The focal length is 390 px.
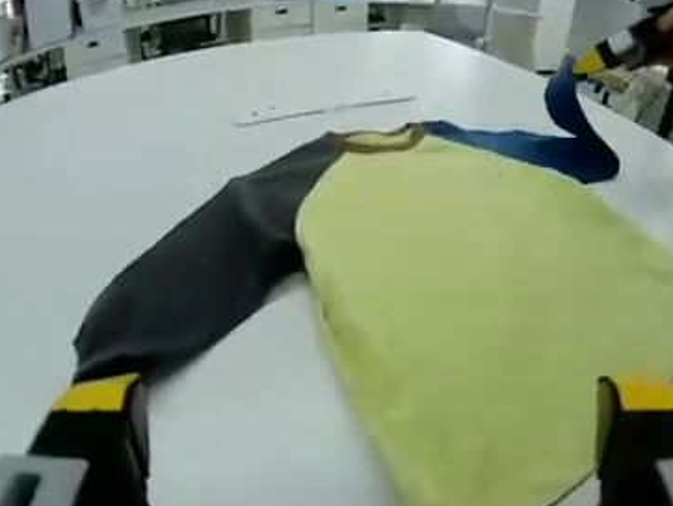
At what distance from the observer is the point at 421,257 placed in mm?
310

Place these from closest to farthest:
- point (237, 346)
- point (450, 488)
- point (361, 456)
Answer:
point (450, 488)
point (361, 456)
point (237, 346)

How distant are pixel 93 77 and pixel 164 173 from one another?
2.310 feet

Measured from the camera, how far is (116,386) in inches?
3.64

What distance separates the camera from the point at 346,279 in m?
0.290

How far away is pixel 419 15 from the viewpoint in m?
2.878

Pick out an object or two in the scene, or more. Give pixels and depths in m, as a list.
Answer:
- blue sleeve (545,144): 0.486 m
- dark grey sleeve (201,270): 0.295 m
- thin pale strip (320,105): 0.580 m

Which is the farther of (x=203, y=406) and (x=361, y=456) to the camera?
(x=203, y=406)

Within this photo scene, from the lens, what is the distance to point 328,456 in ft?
0.643

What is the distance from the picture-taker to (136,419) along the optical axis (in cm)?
8.7

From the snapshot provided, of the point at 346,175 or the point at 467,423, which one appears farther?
the point at 346,175

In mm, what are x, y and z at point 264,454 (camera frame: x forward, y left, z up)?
(196, 41, -113)

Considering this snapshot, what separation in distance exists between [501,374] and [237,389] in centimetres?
16.5

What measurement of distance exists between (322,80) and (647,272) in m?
0.613

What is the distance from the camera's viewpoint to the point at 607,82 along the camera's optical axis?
7.731 ft

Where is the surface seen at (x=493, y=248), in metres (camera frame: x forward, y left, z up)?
(0.319, -0.135, 0.003)

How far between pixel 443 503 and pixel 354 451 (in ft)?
0.188

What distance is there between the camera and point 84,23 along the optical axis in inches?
65.19
